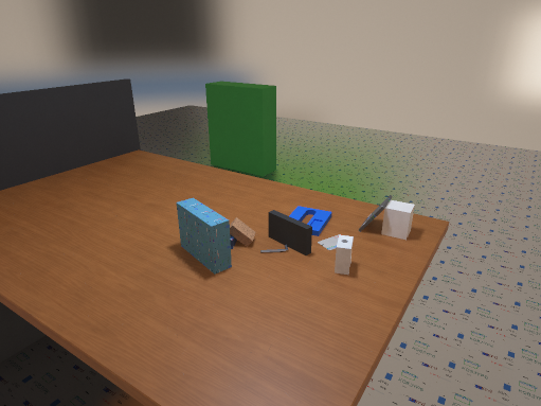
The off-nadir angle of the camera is 66°.
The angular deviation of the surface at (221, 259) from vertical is 0°.
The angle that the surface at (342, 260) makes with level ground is 90°.
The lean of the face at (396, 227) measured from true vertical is 0°.
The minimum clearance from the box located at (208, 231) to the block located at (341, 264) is 25.5 cm.
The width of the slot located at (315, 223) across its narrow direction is 2.6 cm.
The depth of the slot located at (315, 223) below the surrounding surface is 0.5 cm.
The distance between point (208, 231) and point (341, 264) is 32.9 cm.
